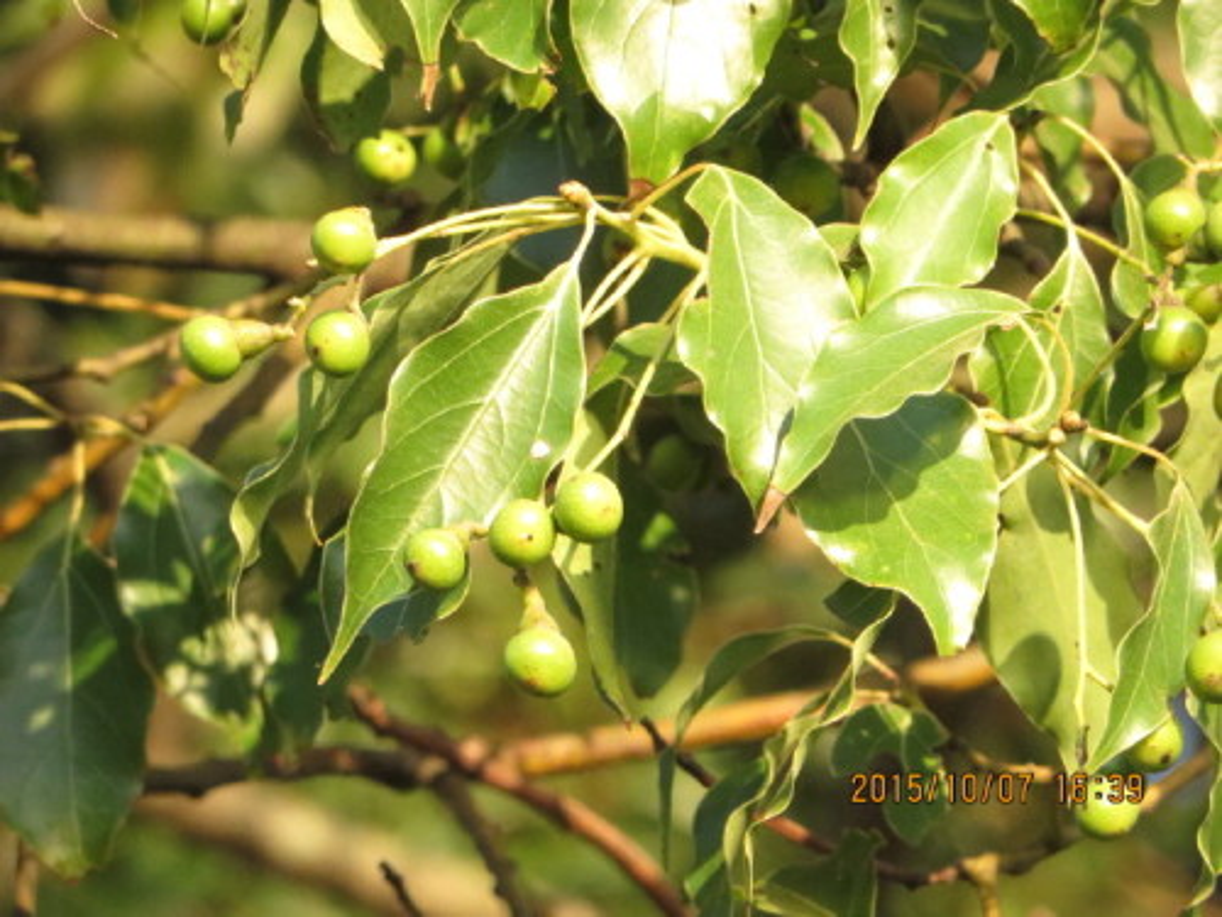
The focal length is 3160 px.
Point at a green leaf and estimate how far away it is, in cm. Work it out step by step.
Location: (465, 431)
Edge pixels: (323, 676), (573, 265)
Apparent span = sqrt((573 - 323)^2 + (676 - 265)^2) = 481 px
Actual span: about 6.4 cm
Distance from the camera = focal length * actual span / apparent span = 3160 * 6.4 / 481 = 42.0 cm
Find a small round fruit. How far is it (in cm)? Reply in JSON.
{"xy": [541, 661], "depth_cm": 41.6}
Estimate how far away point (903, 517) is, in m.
0.41
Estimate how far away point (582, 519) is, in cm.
40.7
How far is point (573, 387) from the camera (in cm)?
42.3
